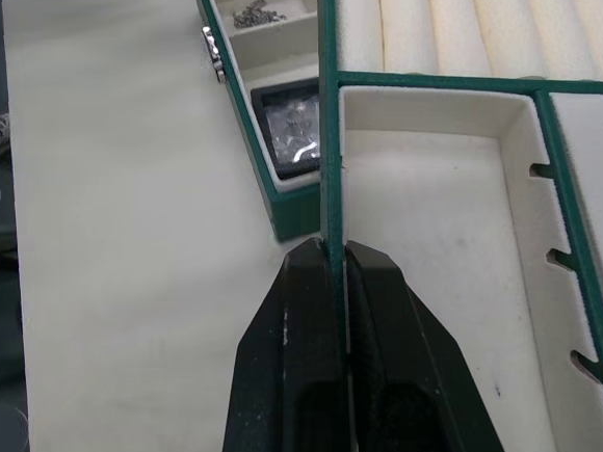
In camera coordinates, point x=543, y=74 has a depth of 11.8 cm.
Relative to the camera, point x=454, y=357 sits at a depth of 6.5 cm.
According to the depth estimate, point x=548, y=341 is 10.1 cm from the camera.
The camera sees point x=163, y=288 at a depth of 24.5 cm.
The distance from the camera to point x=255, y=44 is 26.7 cm.
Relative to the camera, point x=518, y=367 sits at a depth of 10.3 cm.
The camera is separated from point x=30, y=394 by 22.5 cm.
